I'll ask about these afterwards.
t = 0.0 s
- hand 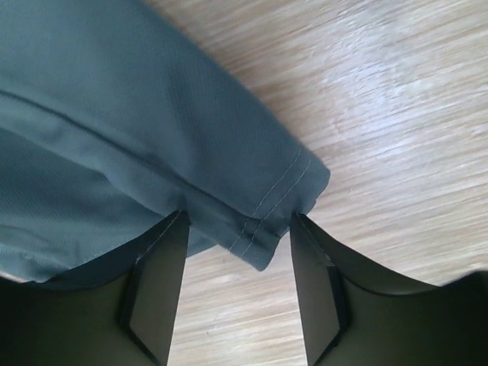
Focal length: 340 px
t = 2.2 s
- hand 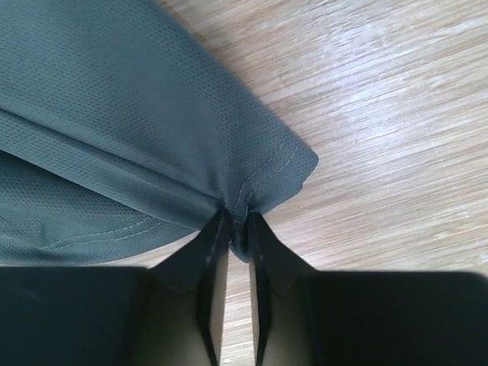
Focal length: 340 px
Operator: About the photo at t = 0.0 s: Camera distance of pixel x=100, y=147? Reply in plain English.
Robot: Roughly 14.0 centimetres from the viewpoint.
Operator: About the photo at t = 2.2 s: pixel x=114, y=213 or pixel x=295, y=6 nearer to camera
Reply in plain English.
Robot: Pixel x=295, y=6, it seems.
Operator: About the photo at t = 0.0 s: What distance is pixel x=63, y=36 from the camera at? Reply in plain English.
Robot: Looks like 12.4 centimetres.
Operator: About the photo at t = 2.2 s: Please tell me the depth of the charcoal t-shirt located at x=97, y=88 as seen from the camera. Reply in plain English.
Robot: Approximately 12.5 centimetres.
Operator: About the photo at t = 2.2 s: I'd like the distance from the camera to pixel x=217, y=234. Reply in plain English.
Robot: The camera is 11.3 centimetres from pixel x=217, y=234.
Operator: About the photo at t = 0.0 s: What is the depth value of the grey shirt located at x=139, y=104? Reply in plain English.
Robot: 13.4 centimetres from the camera.
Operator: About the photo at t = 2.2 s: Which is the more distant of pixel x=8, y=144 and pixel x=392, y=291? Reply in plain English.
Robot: Pixel x=8, y=144.
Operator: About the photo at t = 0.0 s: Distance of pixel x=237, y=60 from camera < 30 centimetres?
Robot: yes
